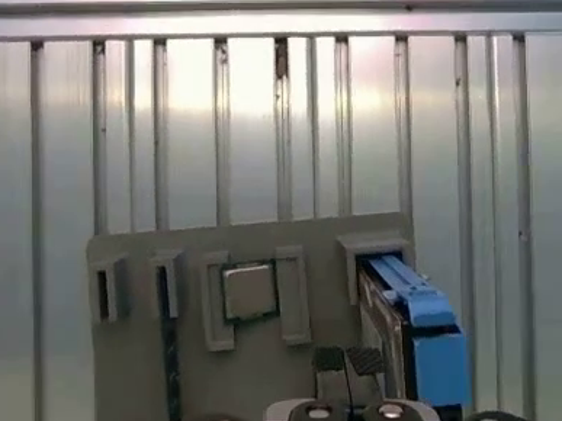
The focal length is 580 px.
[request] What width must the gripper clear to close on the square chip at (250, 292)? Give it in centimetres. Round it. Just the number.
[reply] 3
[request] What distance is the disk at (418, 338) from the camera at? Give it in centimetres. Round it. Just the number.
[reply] 22
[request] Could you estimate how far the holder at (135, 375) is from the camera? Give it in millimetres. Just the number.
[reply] 362
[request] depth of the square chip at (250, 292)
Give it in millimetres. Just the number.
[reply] 357
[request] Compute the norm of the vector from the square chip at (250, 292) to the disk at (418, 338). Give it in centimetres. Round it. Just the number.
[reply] 16
